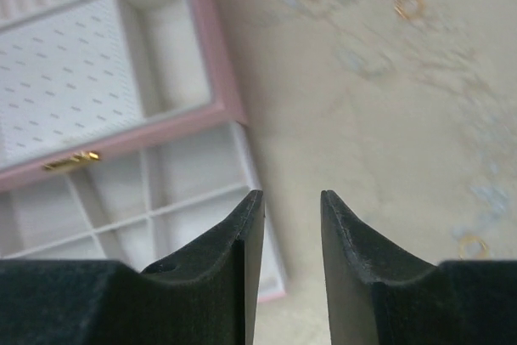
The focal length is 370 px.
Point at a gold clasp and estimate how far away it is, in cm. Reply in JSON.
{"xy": [82, 158], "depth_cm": 24.7}
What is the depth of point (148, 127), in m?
0.240
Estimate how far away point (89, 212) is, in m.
0.293
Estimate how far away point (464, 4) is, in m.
0.301
